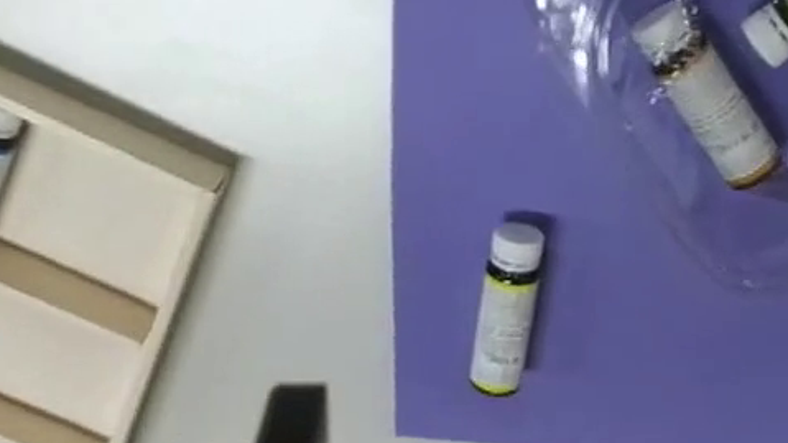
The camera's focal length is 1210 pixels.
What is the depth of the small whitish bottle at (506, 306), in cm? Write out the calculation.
Physical span ≈ 8.3 cm
Endpoints: (492, 396), (521, 220)
Span in pixels = √((521 − 492)² + (396 − 220)²) = 178 px
Depth = focal length × physical span / span in pixels = 1210 × 8.3 / 178 = 56.4 cm
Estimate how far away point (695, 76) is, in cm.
46.4
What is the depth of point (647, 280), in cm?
53.5
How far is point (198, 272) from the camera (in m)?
0.563
